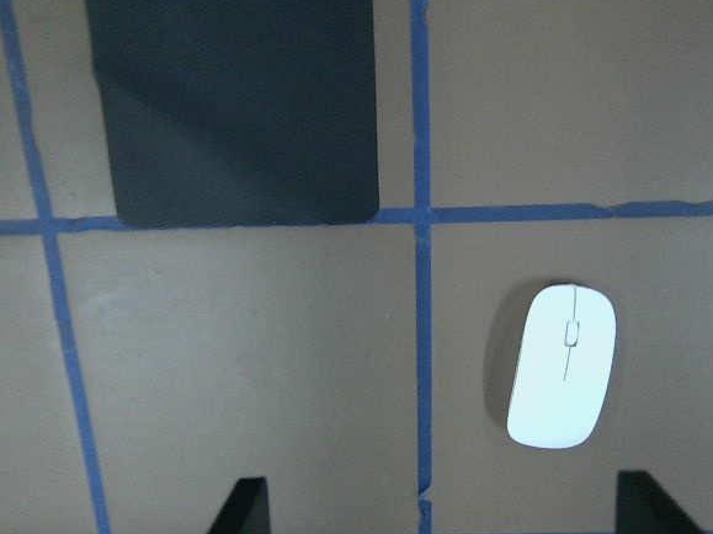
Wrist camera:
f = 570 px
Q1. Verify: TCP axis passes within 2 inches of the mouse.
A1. No.

